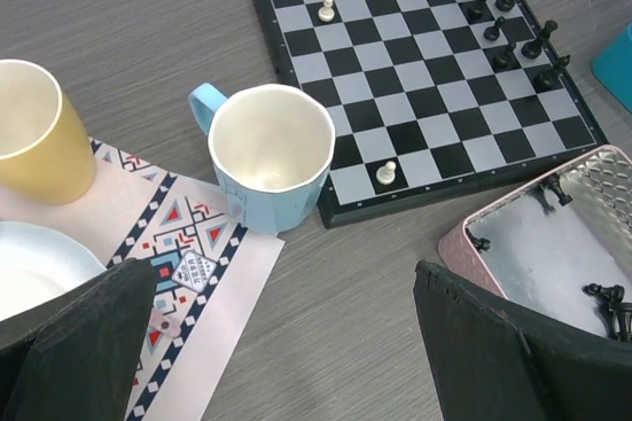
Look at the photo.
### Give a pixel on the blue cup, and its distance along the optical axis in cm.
(270, 156), 37.7 centimetres

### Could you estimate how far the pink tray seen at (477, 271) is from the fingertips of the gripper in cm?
Roughly 24.2 centimetres.

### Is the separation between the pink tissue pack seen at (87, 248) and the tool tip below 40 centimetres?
Not found.

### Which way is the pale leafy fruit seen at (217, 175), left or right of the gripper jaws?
Pale leafy fruit not found.

